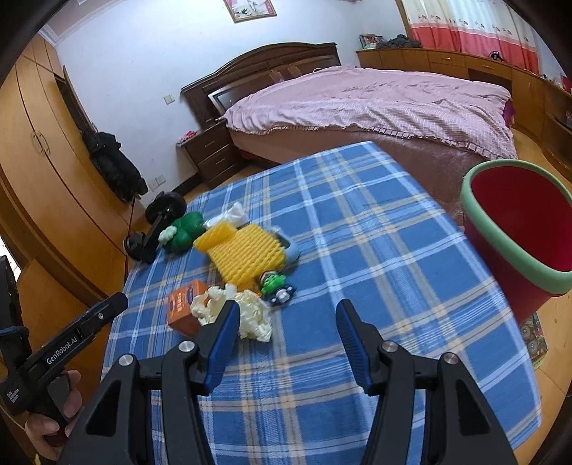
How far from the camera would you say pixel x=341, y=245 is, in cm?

25.0

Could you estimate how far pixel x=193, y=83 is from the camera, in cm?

149.6

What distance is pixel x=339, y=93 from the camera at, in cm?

113.3

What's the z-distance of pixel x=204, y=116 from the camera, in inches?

69.0

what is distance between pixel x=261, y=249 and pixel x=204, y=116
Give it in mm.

2128

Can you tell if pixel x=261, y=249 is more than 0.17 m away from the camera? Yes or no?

yes

